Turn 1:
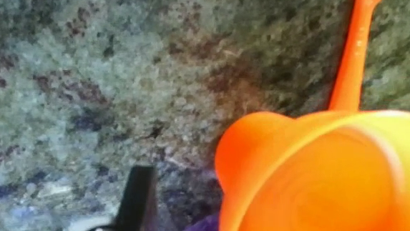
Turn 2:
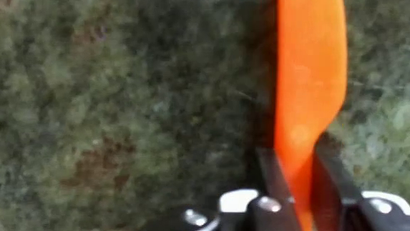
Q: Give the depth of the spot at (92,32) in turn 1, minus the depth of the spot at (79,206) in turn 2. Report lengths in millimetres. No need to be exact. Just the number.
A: 114
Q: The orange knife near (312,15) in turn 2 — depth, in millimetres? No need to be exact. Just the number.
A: 156
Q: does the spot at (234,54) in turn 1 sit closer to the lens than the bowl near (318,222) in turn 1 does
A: no
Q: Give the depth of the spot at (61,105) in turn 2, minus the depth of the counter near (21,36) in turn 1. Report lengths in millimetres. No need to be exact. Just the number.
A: -110
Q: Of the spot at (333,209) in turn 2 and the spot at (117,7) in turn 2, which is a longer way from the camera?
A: spot at (117,7) in turn 2
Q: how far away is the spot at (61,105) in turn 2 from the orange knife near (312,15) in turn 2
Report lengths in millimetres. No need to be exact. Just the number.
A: 82
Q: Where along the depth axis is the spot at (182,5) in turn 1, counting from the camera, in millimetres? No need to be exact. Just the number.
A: 294
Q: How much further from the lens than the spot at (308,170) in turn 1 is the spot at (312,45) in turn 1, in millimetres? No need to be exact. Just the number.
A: 69
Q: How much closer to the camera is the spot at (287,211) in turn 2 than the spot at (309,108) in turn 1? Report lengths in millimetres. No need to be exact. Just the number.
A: 210
